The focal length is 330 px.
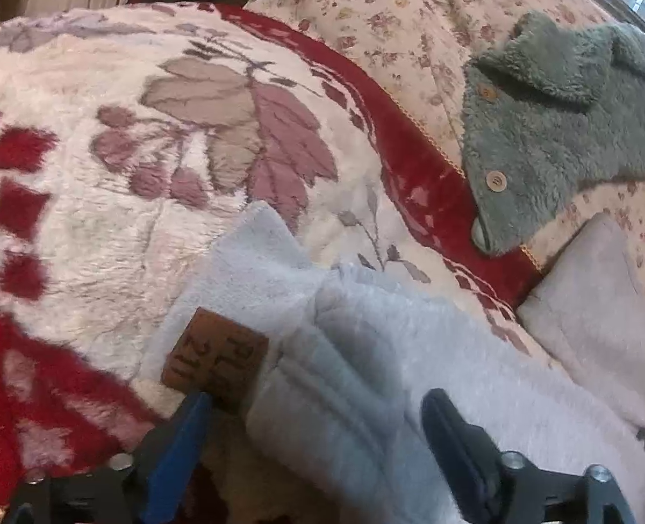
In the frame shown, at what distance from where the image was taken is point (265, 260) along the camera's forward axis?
15.4cm

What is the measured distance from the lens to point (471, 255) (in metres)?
0.374

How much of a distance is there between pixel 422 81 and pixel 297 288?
0.383 metres

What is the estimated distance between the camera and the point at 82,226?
0.335 feet

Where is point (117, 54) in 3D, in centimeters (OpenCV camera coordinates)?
(-12.9, -14.1, 15.2)

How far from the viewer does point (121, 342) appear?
0.110 metres

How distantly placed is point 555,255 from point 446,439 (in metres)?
0.407

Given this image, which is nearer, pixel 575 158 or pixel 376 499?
pixel 376 499

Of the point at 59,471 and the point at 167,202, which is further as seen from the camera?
the point at 167,202

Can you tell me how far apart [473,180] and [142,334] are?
1.268ft

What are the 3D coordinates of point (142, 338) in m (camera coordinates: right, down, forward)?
(-0.074, 0.030, 0.118)

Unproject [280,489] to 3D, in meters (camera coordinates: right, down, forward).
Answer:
(-0.019, 0.103, 0.123)

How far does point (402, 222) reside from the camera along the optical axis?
1.086ft

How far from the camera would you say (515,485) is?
0.182 feet

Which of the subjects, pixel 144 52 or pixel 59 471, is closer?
pixel 59 471

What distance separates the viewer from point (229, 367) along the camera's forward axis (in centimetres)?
12.3

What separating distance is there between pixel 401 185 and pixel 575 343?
275 millimetres

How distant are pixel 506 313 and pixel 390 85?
0.326 meters

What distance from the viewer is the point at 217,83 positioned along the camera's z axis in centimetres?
18.4

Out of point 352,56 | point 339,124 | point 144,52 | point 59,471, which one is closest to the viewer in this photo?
point 59,471

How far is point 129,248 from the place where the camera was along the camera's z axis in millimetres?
118

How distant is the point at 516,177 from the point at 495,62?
164 mm

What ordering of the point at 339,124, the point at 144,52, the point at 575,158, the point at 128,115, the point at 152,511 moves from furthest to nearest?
1. the point at 575,158
2. the point at 339,124
3. the point at 144,52
4. the point at 128,115
5. the point at 152,511
